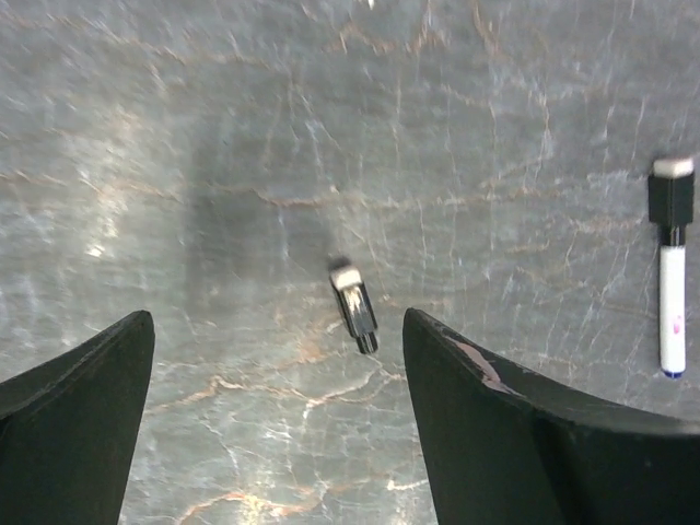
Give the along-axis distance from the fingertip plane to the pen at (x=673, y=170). 8cm
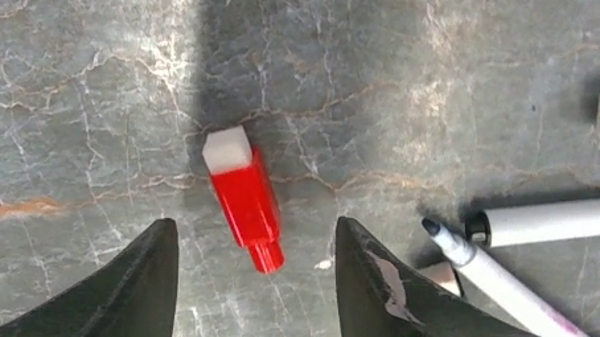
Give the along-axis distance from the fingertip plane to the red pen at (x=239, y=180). 1cm
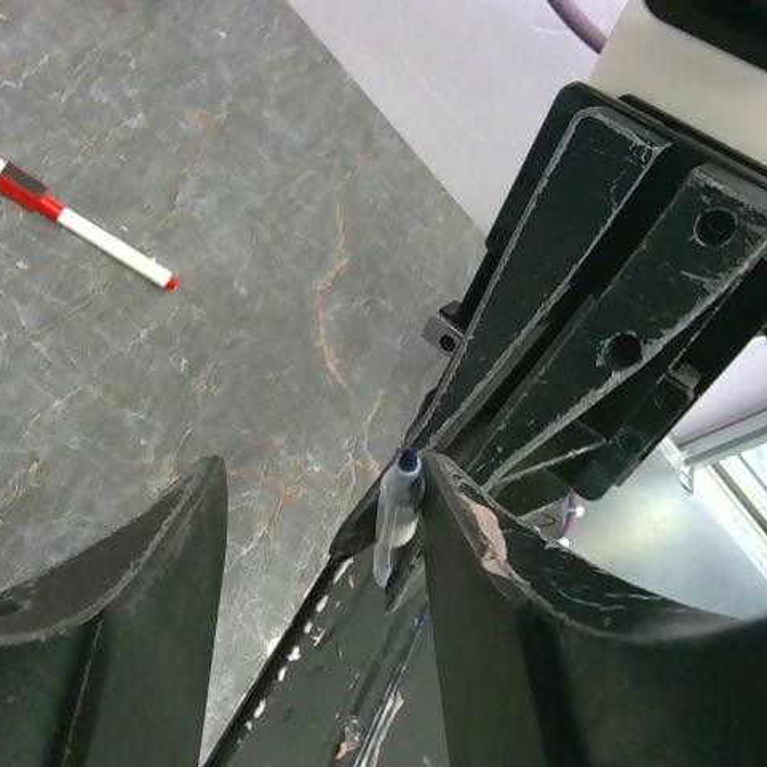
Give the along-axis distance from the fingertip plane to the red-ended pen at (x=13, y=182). 22cm
